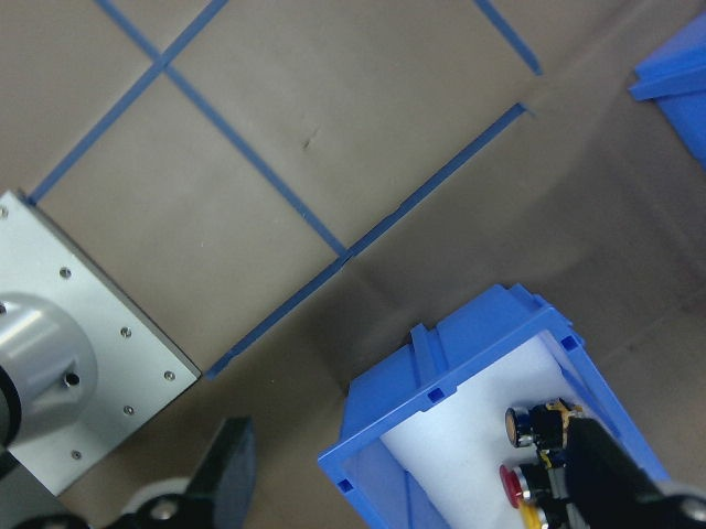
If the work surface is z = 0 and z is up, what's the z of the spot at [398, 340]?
It's 0.0in up.
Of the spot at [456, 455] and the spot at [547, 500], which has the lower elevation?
It's the spot at [456, 455].
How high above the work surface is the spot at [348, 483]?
It's 5.4in up.
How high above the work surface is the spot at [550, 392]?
It's 1.1in up.
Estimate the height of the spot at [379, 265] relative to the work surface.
It's 0.0in up.
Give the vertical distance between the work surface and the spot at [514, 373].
It's 1.1in up.
